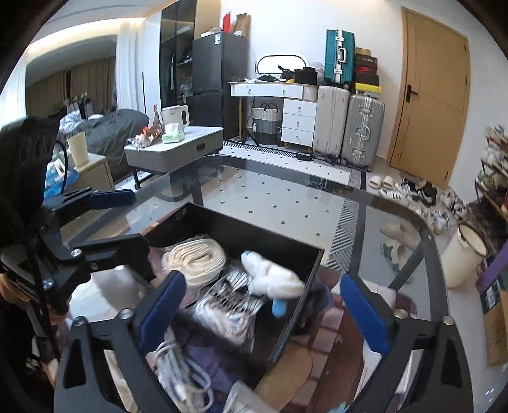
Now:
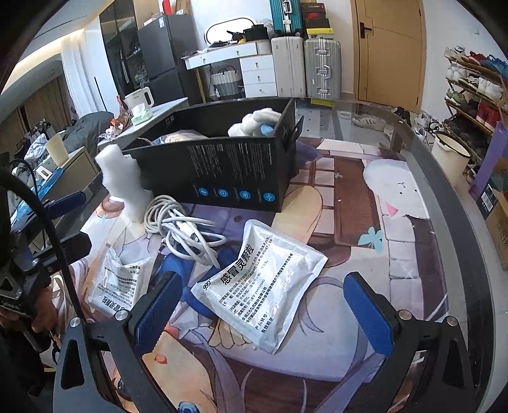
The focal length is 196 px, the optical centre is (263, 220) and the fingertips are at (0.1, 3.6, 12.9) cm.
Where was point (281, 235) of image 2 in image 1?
[260, 405]
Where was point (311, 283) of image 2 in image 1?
out of view
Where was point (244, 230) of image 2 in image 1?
[229, 394]
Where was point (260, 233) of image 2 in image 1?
[242, 403]
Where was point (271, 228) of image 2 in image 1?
[254, 394]
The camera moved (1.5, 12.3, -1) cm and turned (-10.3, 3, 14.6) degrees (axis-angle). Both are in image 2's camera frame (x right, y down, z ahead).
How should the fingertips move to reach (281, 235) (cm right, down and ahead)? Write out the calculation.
Same point in image 1: (260, 405)
Lens distortion: too large to triangulate
Depth ~ 14.7 cm
Right of the camera = (x - centre x) * depth / focal length = (281 - 263) * 14.7 / 196 = 1.3 cm
Down from the camera = (y - centre y) * depth / focal length = (235 - 220) * 14.7 / 196 = 1.1 cm
Offset = (right, down, depth) - fingertips = (1.3, 1.1, 14.7) - (0.1, 3.6, 12.9) = (1.2, -2.5, 1.8) cm
Between the fingers? no
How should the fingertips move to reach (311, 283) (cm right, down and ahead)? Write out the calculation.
Same point in image 1: out of view, so can't triangulate
Depth ~ 13.0 cm
Right of the camera ~ 3.4 cm
Down from the camera ~ 4.4 cm
Offset = (right, down, depth) - fingertips = (3.4, 4.4, 13.0) - (0.1, 3.6, 12.9) = (3.3, 0.8, 0.1) cm
Between the fingers? maybe
